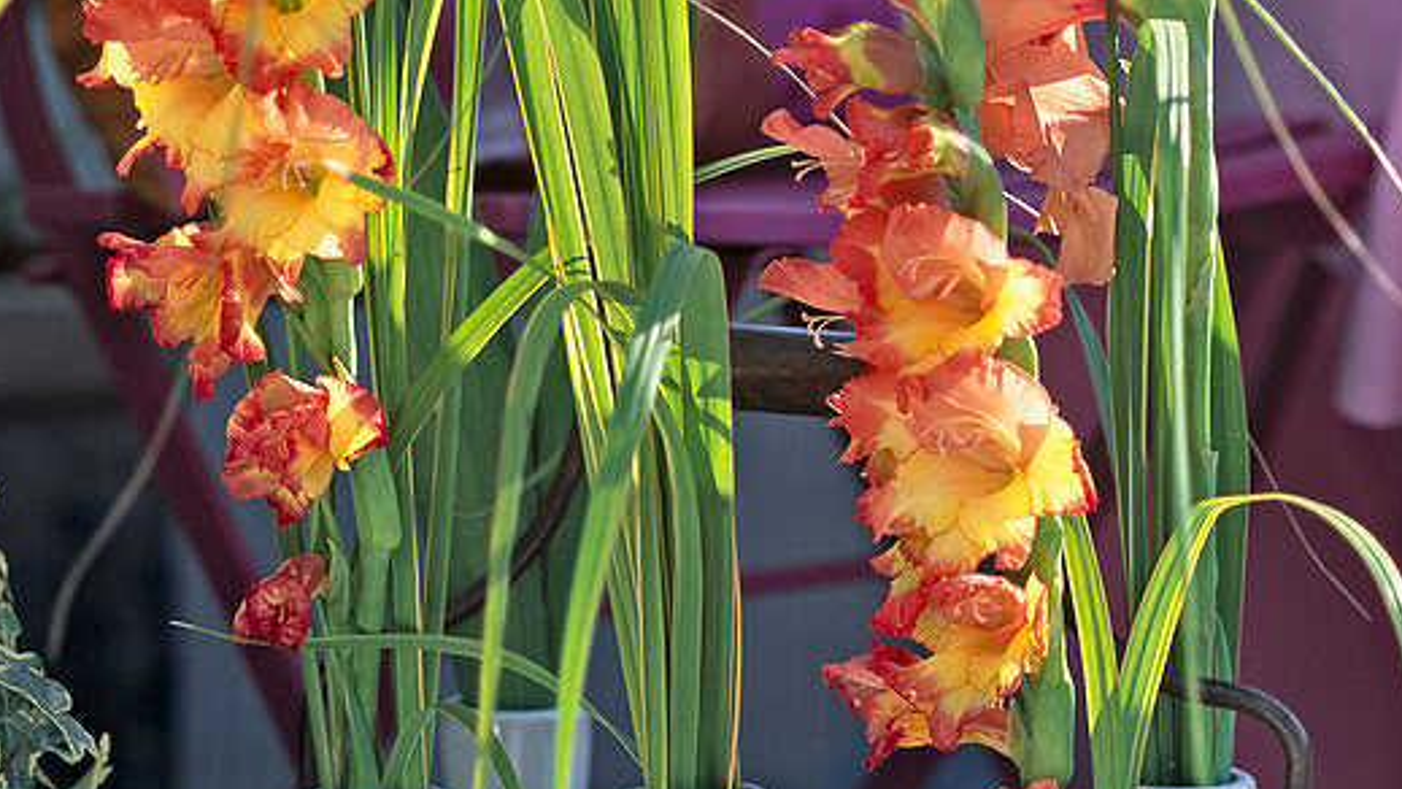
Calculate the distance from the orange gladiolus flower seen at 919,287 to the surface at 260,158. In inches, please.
roughly 7in
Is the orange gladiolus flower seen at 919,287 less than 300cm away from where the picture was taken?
yes
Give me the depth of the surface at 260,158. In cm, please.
roughly 146cm
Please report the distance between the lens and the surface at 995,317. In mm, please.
roughly 1424mm
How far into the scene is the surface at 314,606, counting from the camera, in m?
roughly 1.57m
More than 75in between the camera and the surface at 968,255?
no
